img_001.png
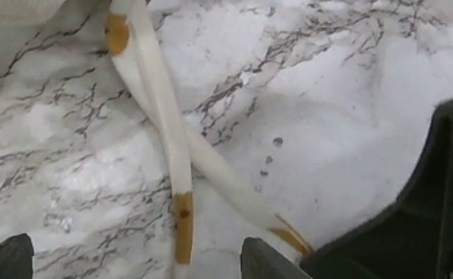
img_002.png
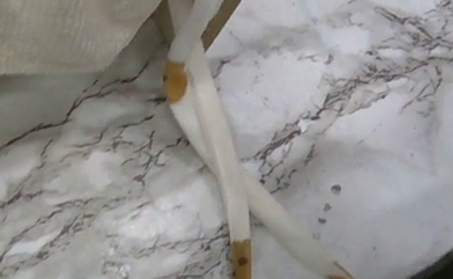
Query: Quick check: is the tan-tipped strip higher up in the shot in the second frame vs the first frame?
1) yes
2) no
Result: 2) no
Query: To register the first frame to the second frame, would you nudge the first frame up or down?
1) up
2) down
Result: 2) down
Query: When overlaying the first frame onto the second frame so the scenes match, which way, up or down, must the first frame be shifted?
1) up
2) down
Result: 2) down
